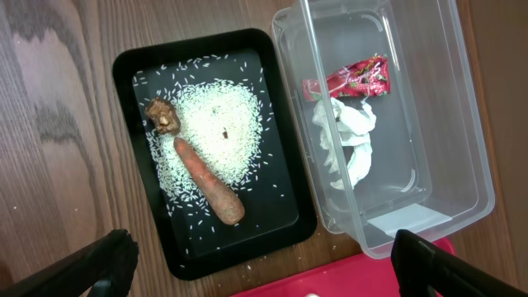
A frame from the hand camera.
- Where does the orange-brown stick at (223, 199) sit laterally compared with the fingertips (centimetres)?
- left: 5.0 cm
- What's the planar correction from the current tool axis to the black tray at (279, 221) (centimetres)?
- right: 2.0 cm / down: 18.2 cm
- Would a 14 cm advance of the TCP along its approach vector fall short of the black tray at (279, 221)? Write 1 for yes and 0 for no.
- 1
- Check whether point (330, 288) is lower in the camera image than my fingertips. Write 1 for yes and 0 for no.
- 1
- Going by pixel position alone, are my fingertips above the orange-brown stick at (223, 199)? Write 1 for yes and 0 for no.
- 0
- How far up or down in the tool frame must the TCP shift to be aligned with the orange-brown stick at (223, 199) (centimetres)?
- down: 12.4 cm
